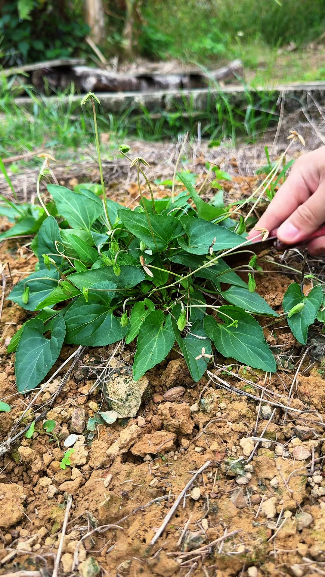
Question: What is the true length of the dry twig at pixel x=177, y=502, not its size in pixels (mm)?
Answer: 62

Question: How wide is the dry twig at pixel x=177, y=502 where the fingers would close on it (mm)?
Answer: 3

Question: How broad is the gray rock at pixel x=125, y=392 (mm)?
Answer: 36

